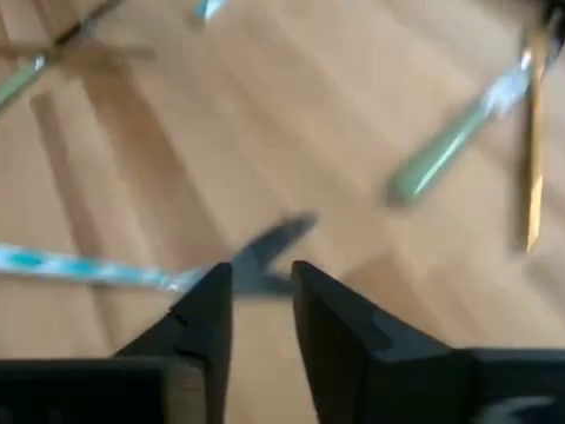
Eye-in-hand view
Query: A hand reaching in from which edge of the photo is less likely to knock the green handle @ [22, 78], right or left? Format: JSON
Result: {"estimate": "right"}
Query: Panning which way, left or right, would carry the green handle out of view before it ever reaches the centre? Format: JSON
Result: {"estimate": "right"}
